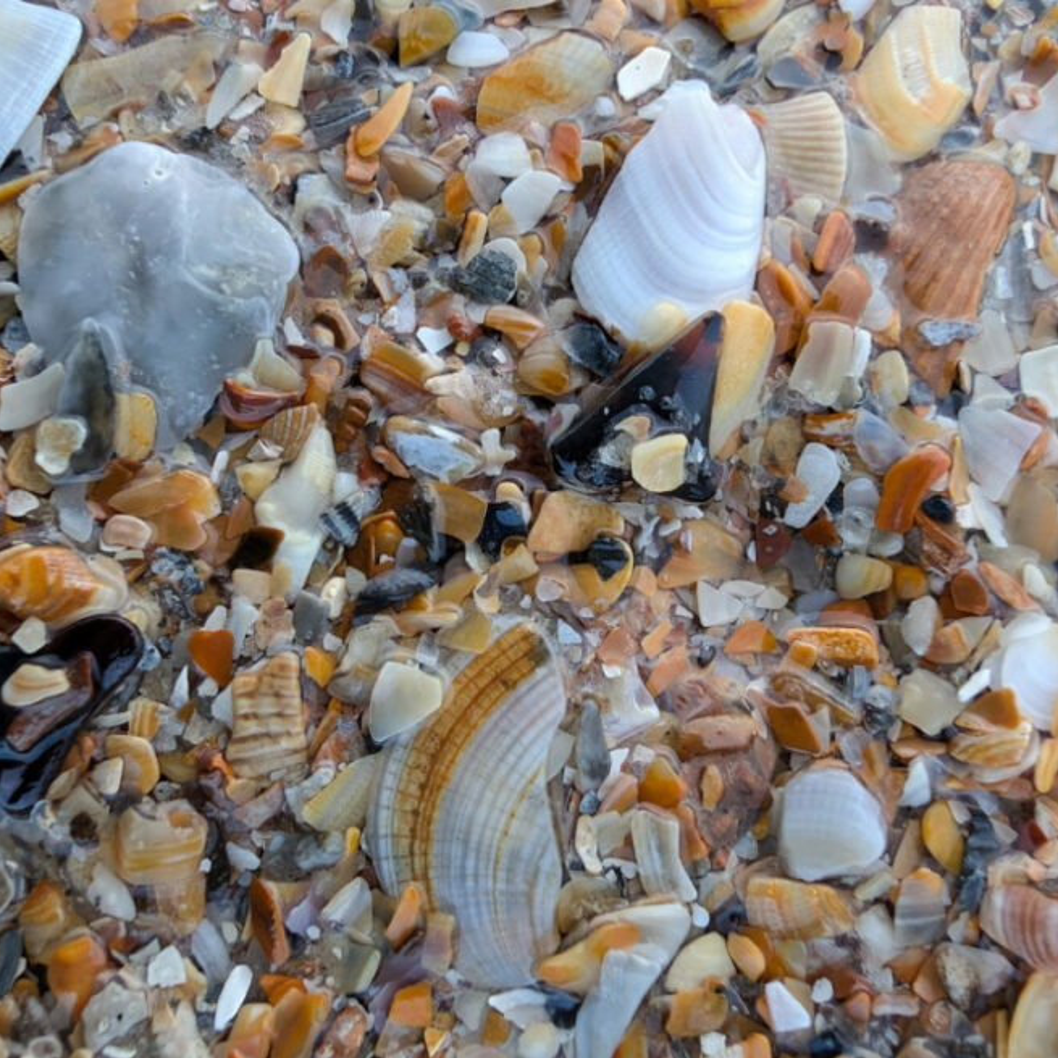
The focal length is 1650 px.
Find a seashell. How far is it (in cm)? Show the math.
Pixel: (480, 810)
Edge pixels: (474, 981), (506, 630)
Apparent size = √((506 − 474)² + (981 − 630)²) = 352 px
Real size ≈ 2.5 cm
Distance from the camera = focal length × real size / apparent size = 1650 × 2.5 / 352 = 11.7 cm
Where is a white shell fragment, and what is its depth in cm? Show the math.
Pixel: (679, 215)
Edge pixels: (619, 331), (735, 107)
Apparent size = √((735 − 619)² + (331 − 107)²) = 252 px
Real size ≈ 1.9 cm
Distance from the camera = focal length × real size / apparent size = 1650 × 1.9 / 252 = 12.4 cm
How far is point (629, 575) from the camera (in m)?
0.122
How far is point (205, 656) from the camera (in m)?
0.115
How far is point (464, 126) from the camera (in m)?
0.130
